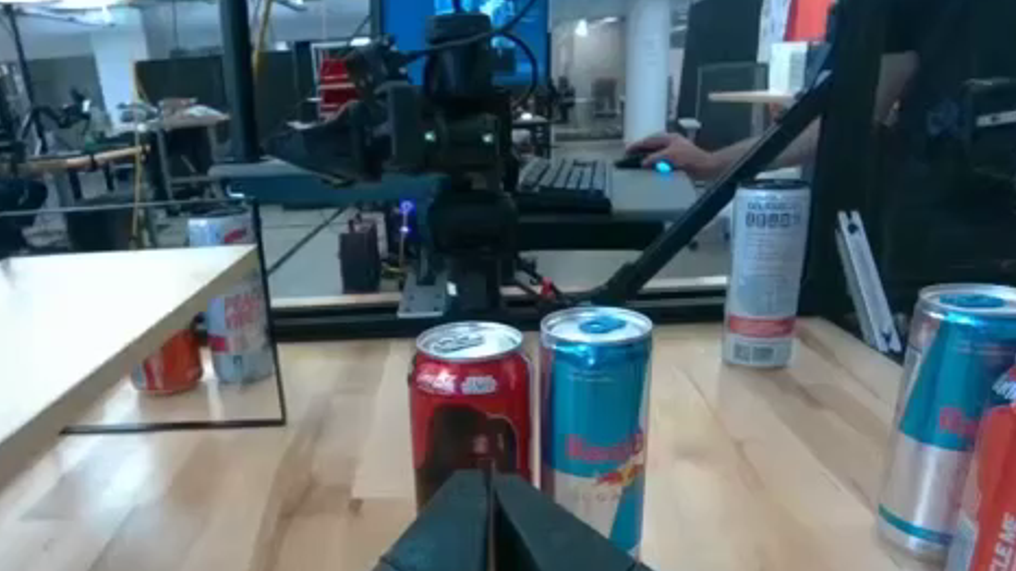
- When the silver can near (x=772, y=199) is dragged toward the photo's centre, which side of it leads, left or right?
- left
- From the camera's view, which side of the red can near (x=472, y=375) faces away from the silver can near (x=772, y=199), right or left, so a sideways reach there won't hit the silver can near (x=772, y=199)?
- left
- Relative to the red can near (x=472, y=375), does the silver can near (x=772, y=199) belong to the foreground or the background of the shot?
- the background
